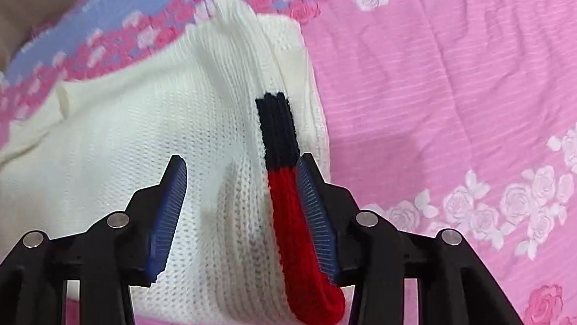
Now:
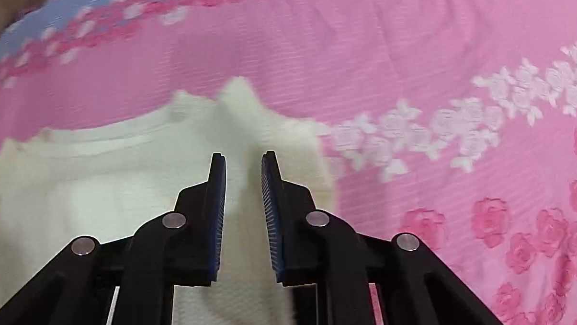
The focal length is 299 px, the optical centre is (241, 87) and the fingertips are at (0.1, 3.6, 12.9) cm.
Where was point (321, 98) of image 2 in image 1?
[374, 173]
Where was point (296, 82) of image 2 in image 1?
[345, 147]
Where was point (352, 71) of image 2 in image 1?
[414, 131]
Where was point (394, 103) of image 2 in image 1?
[462, 177]
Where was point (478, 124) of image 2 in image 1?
[548, 199]
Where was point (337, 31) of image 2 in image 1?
[393, 74]
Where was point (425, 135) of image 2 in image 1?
[492, 218]
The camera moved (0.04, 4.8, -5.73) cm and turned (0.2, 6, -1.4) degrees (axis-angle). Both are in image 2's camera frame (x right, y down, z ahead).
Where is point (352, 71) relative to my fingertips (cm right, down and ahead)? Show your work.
Same point in image 1: (414, 131)
Lens distortion: too large to triangulate
Depth by eye ≈ 24.6 cm
Right of the camera ≈ 9.6 cm
Down from the camera ≈ -1.4 cm
Offset = (right, down, depth) - fingertips = (9.6, -1.4, 24.6) - (0.1, 3.6, 12.9) = (9.5, -5.0, 11.7) cm
If I closed now, would that point be between the fingertips? no
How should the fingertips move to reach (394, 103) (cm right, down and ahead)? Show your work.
Same point in image 1: (462, 177)
Lens distortion: too large to triangulate
Depth by eye ≈ 21.7 cm
Right of the camera ≈ 12.3 cm
Down from the camera ≈ 1.3 cm
Offset = (right, down, depth) - fingertips = (12.3, 1.3, 21.7) - (0.1, 3.6, 12.9) = (12.2, -2.3, 8.8) cm
If I closed now, would that point be between the fingertips? no
